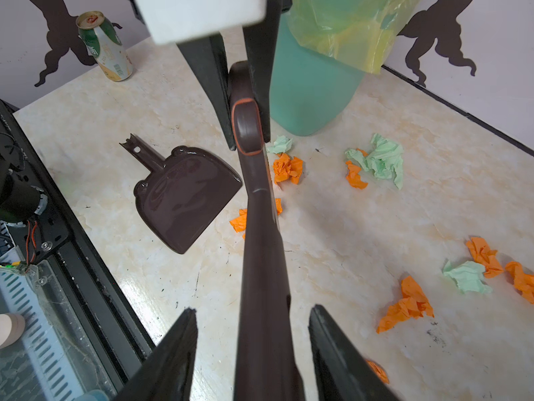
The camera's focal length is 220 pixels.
### remaining TCP advance to the long dark brown brush handle at pixel (260,243) (centimetres)?
2.3 centimeters

### the move, not forward, that aims the claw at the green bin at pixel (308,93) (centimetres)?
right: 9.8 centimeters, then up: 5.5 centimeters

### Which way must you shift to be aligned with the dark brown dustpan at pixel (183,194): left or right?
left

### Find the depth of the green bin at pixel (308,93). [centimetres]
36.7 centimeters

